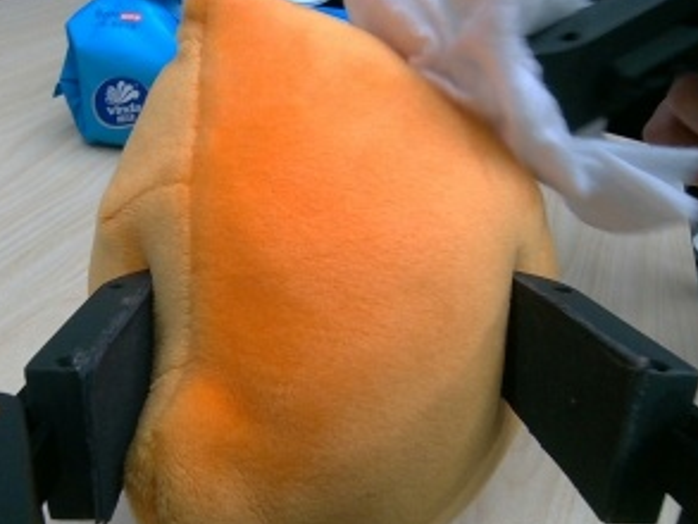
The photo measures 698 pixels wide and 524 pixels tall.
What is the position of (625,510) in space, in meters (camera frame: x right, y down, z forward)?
(0.038, 0.034, 0.076)

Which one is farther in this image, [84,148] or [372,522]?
[84,148]

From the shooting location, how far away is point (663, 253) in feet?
0.977

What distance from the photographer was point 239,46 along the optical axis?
8.3cm

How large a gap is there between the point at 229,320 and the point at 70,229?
0.198m

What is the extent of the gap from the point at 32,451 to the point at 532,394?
3.00 inches

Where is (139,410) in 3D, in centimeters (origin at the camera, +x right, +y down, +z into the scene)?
(-3.3, 2.4, 7.8)

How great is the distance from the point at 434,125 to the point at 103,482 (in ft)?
0.253

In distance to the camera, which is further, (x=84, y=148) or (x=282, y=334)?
(x=84, y=148)

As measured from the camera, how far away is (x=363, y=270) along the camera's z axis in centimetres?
8.3

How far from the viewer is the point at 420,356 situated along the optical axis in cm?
9.3

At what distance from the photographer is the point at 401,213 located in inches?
3.74

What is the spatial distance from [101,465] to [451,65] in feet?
0.281

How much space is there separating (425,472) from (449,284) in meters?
0.033

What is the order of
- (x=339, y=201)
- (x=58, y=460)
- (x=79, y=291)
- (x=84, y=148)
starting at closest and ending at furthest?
(x=58, y=460) → (x=339, y=201) → (x=79, y=291) → (x=84, y=148)

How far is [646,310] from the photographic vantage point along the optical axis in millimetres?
260

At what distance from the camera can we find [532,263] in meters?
0.100

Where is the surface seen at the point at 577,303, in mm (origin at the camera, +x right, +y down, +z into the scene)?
(36, 7, 86)

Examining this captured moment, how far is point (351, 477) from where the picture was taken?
7.4cm

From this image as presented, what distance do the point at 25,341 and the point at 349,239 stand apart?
0.159 m

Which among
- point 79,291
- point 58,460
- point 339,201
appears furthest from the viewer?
point 79,291

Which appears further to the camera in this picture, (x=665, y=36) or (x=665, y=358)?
(x=665, y=36)

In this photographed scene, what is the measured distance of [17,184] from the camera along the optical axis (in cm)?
25.5
